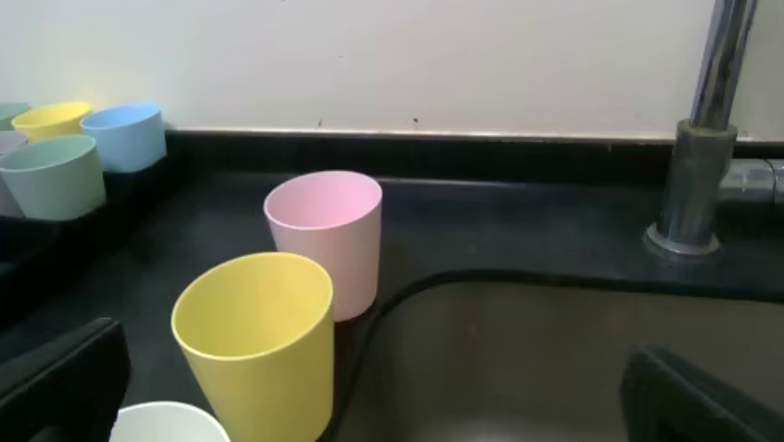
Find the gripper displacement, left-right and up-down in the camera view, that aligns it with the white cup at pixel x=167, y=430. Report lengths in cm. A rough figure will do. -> left by 11 cm and down by 16 cm
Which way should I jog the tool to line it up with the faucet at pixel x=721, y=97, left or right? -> right
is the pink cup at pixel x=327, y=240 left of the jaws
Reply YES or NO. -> YES
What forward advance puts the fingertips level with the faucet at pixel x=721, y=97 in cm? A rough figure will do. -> 26 cm
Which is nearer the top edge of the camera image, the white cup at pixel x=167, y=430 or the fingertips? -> the fingertips
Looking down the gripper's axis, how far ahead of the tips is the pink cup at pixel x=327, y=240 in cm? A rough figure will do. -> 18 cm
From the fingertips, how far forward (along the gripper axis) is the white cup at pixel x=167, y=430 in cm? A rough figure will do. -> 10 cm
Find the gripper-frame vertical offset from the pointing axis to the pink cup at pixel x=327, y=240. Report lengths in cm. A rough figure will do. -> down by 10 cm
